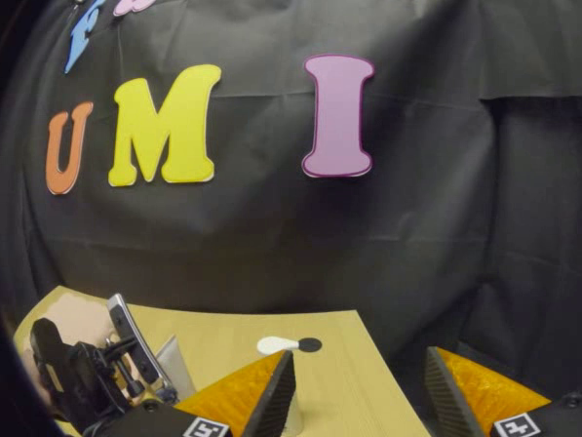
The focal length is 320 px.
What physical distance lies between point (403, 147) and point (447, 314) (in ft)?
1.913

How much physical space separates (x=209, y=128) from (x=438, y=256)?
0.703 meters

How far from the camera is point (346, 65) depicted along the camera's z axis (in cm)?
64.9

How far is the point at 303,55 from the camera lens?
66.4 cm

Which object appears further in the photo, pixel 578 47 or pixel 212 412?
pixel 578 47

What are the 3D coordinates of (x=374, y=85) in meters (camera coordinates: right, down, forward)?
(0.190, -0.373, 0.669)

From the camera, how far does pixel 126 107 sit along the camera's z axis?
0.701 m

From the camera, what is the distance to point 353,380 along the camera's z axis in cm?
47.8

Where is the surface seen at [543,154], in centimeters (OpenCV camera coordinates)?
(63.8, -19.4, 57.8)

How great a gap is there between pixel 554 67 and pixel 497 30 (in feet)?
0.912

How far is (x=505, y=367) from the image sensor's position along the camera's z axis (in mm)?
660

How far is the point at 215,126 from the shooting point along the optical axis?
2.267 ft

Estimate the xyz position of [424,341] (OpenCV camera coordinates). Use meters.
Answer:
(0.395, 0.443, 0.820)

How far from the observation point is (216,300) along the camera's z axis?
77.9cm

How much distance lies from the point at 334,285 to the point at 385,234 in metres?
0.197

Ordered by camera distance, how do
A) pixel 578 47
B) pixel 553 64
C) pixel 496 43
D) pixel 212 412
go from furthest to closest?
pixel 496 43, pixel 553 64, pixel 578 47, pixel 212 412

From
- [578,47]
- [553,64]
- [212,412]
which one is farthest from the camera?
[553,64]

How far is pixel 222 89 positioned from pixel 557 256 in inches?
37.73

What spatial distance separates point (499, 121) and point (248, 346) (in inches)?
38.10

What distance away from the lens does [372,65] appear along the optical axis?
2.174ft

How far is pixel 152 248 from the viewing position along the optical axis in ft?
2.454

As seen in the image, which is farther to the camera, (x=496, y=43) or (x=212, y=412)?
(x=496, y=43)

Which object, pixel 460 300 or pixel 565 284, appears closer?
pixel 565 284
